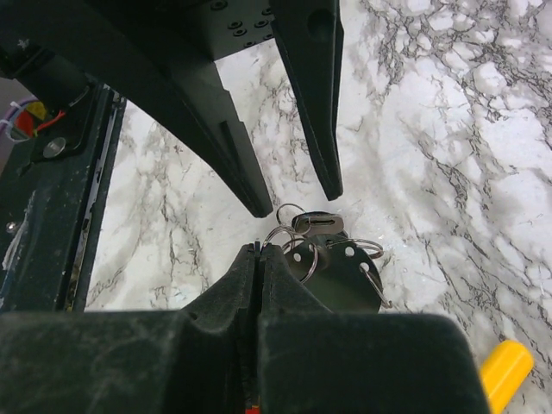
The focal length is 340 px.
What's the camera's distance to the spot at pixel (299,75)? Tell me briefly. Somewhere near 4.3 inches.
Tell me the distance from the camera to the spot at pixel (498,222). Tell me briefly. About 8.8 inches.
How far apart, point to point, are the spot at pixel (299,75) and the spot at pixel (266,233)? Answer in a sentence. My estimate is 6.7 inches.
i need the depth for the spot at pixel (266,233)
Tell me briefly. 10.5 inches.
From this vantage point, how far off is the spot at pixel (269,247)? Answer in a sentence. I'd estimate 5.4 inches.
What is the distance between the spot at pixel (269,247) and the spot at pixel (498,222), measured point to point? Tell me briefly. Somewhere around 6.8 inches.
Which object lies further away from the lens, the spot at pixel (224,115) or the spot at pixel (462,97)? Answer in a sentence. It would be the spot at pixel (462,97).
